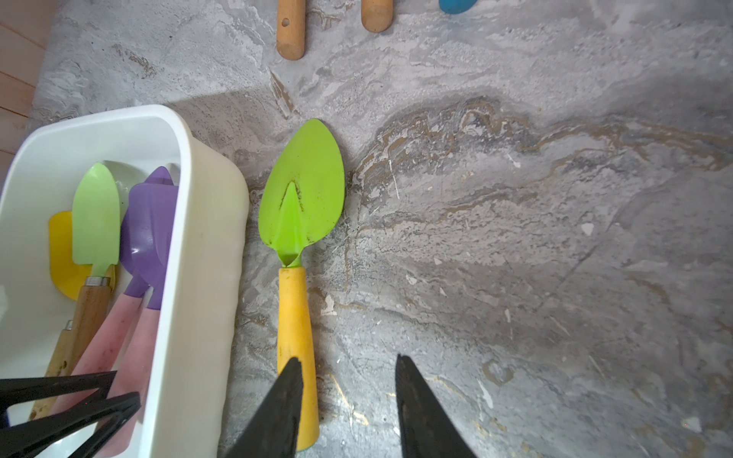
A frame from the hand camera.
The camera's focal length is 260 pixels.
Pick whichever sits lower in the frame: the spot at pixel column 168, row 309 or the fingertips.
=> the fingertips
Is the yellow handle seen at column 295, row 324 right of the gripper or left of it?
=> left
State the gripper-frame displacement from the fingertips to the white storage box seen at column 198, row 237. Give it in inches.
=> left by 3.6, then up by 0.6, then forward by 2.7
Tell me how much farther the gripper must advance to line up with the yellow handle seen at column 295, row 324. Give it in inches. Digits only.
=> 2.1
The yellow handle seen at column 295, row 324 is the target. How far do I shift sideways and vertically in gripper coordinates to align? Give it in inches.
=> left by 1.4, then down by 1.3
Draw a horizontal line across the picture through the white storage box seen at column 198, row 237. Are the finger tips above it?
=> no
